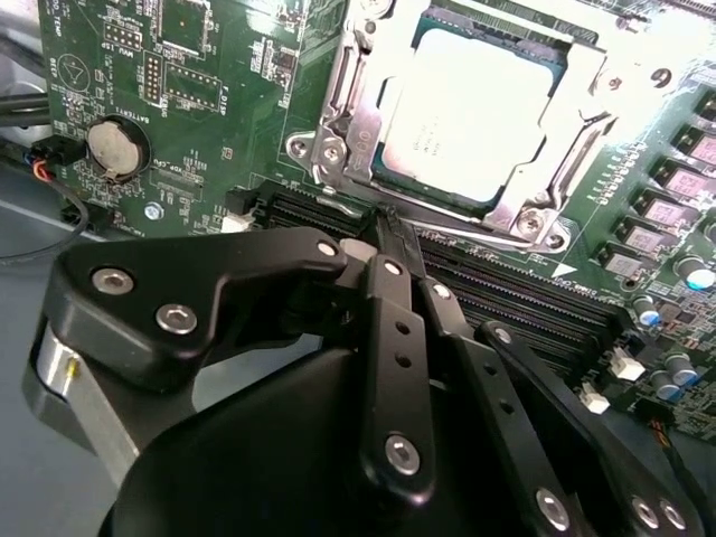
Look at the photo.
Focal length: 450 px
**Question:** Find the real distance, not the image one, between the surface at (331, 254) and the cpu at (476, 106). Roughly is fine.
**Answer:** 62 millimetres

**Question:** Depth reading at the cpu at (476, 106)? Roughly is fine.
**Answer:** 129 millimetres

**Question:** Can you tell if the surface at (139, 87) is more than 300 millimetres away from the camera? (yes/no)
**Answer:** no

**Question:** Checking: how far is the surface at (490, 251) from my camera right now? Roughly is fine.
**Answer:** 161 millimetres

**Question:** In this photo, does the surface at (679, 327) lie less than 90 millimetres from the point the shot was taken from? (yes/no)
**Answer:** no

